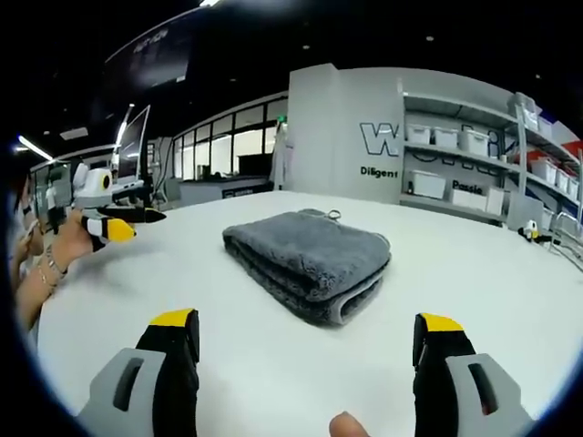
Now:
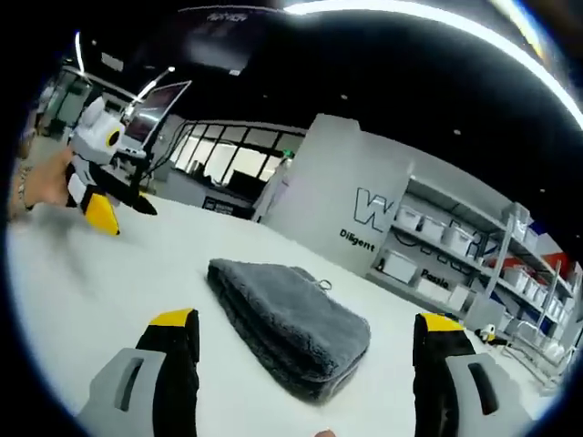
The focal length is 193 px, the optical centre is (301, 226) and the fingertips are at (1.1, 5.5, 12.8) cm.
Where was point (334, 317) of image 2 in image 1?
[342, 238]
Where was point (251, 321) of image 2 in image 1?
[262, 265]
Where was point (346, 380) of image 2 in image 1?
[367, 297]
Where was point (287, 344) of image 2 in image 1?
[289, 271]
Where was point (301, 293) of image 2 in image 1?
[307, 228]
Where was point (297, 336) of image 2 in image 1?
[292, 260]
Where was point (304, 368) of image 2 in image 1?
[307, 289]
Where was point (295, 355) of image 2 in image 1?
[297, 279]
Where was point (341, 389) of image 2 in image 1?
[362, 307]
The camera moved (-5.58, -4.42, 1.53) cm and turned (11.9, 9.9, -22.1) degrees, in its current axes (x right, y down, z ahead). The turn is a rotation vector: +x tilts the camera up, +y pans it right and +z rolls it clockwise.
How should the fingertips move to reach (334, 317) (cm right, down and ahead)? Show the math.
In image 1: (342, 238)
Lens distortion: too large to triangulate
Depth by eye ≈ 24.6 cm
Right of the camera ≈ 4.7 cm
Down from the camera ≈ 12.8 cm
From the fingertips = (right, down, depth) - fingertips = (4.7, 12.8, 24.6) - (1.1, 5.5, 12.8) = (3.6, 7.3, 11.8) cm
Between the fingers? no
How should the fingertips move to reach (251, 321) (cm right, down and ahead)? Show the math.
In image 1: (262, 265)
Lens distortion: significant, but it mostly cancels in the depth
With the camera's turn undone = (262, 265) rotated by (-11.9, -9.9, 22.1) degrees = (201, 285)
Shift in x = 201 - 251 = -50 px
Pixels from centre = 201 - 301 = -100 px
Depth = (focal length × move right - pixels from centre × move ahead) / shift = (193 × (-5.58) - (-100) × 1.53) / (-50) = (-1076.94 - (-153)) / (-50) = -923.94 / (-50) = 18.5 cm
Right of the camera ≈ -5.3 cm
Down from the camera ≈ 10.2 cm
From the fingertips = (right, down, depth) - fingertips = (-5.3, 10.2, 18.5) - (1.1, 5.5, 12.8) = (-6.4, 4.7, 5.7) cm
Between the fingers? no
